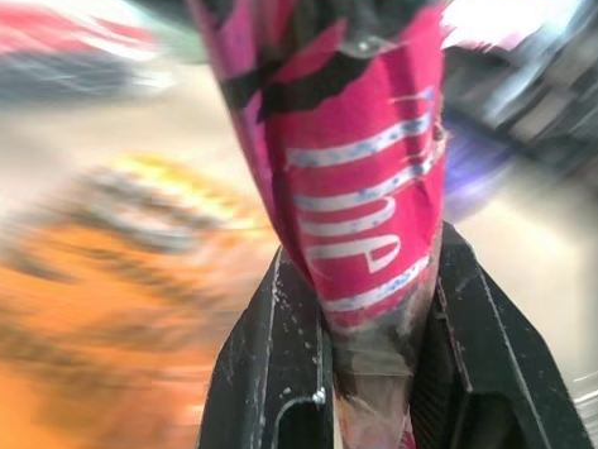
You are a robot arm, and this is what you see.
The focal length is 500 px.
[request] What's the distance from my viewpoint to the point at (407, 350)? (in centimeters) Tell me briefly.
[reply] The distance from the camera to the point at (407, 350) is 6.6 cm.
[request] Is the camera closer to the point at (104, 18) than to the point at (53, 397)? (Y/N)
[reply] N.
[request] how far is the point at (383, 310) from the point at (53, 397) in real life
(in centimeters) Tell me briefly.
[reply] The point at (53, 397) and the point at (383, 310) are 14.3 cm apart.
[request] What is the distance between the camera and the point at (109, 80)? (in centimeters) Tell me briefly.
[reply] The point at (109, 80) sits 34.8 cm from the camera.
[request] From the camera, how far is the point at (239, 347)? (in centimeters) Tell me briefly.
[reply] The camera sees the point at (239, 347) at a depth of 6.2 cm.
